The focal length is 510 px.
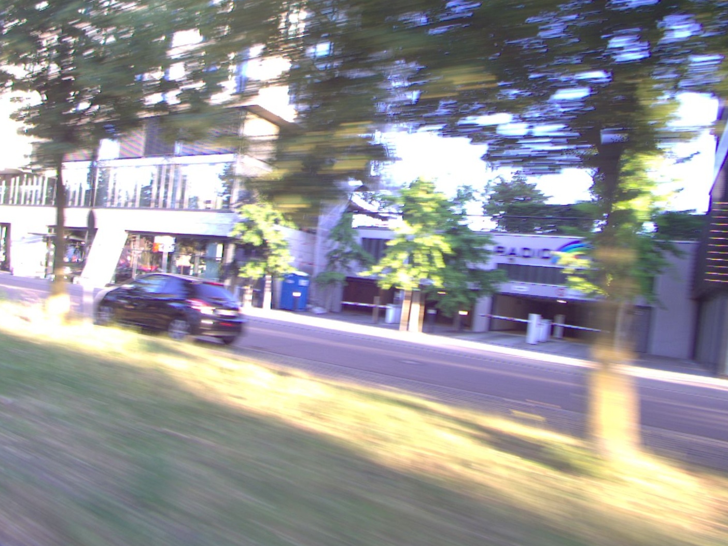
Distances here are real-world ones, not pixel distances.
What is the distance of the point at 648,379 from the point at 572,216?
17277 millimetres

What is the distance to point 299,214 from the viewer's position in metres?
5.10

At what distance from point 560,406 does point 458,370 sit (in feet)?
11.2

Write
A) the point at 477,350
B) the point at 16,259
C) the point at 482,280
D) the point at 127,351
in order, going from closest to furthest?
the point at 127,351 < the point at 477,350 < the point at 482,280 < the point at 16,259

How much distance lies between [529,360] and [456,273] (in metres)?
10.1

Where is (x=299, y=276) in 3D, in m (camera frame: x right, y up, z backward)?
(-3.64, -0.21, -28.58)

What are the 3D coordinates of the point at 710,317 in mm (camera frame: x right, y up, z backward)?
(13215, -1664, -20069)

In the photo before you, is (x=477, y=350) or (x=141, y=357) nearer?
(x=141, y=357)

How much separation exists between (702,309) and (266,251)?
20.8 m

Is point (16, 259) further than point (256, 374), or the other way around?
point (16, 259)

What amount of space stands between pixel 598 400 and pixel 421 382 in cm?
517

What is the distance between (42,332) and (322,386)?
6032 mm

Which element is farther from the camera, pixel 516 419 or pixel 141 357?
pixel 141 357

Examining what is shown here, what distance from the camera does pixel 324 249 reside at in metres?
32.8

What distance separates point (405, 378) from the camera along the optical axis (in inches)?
404

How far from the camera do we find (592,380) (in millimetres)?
5148

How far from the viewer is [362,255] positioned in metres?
30.0

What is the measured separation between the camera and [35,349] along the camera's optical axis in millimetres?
7700

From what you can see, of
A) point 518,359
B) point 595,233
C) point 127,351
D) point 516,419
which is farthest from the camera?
point 518,359

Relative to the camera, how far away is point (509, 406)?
850cm

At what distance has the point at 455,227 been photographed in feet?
84.5

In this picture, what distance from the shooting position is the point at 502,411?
26.1 ft

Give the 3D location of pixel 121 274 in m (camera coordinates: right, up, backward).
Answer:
(-18.72, -0.13, -38.79)
